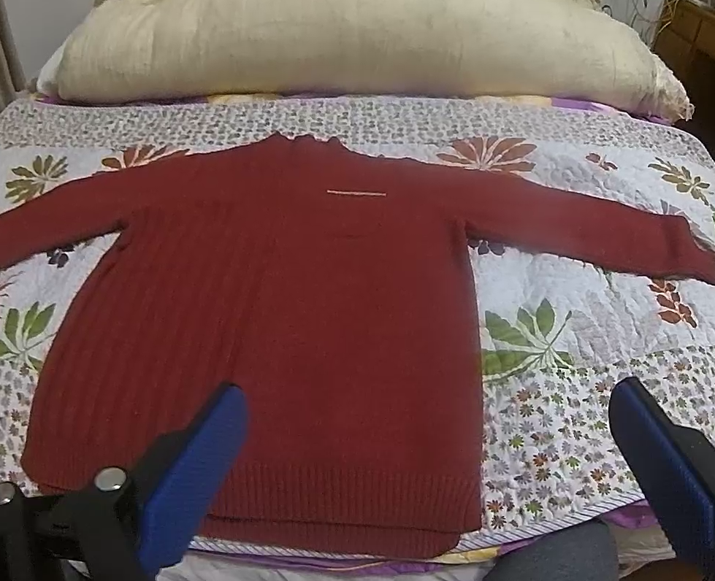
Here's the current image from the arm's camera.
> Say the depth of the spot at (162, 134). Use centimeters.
~75.9 centimeters
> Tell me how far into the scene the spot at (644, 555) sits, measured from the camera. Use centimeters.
~33.0 centimeters
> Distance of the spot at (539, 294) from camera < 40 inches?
yep
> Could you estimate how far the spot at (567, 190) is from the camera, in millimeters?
~620 millimeters
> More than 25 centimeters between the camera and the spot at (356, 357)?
yep
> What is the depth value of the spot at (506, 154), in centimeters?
~69.5 centimeters
